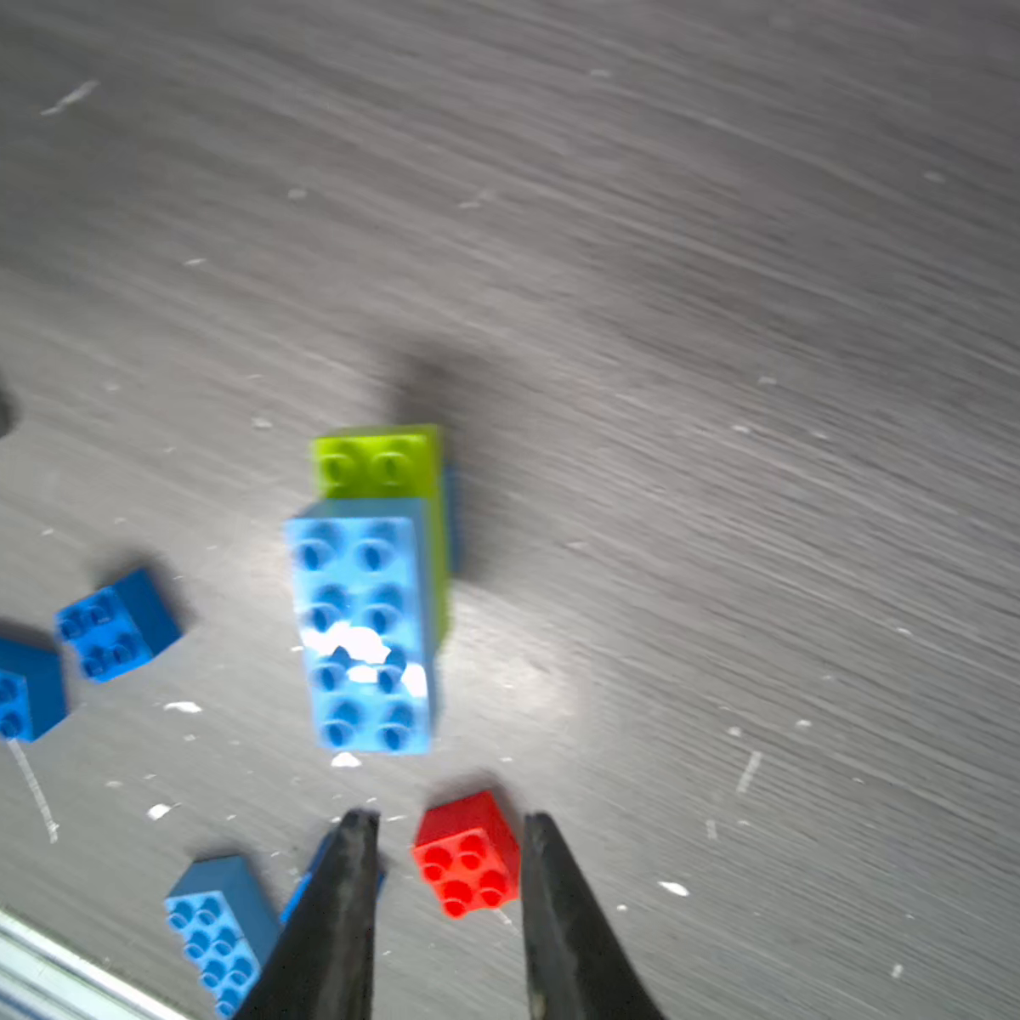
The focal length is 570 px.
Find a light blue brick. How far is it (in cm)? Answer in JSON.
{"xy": [362, 575], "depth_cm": 14.2}
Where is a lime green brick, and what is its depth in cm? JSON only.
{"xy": [368, 461], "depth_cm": 15.0}
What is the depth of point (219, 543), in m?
0.222
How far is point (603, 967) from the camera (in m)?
0.066
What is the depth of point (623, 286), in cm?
16.8
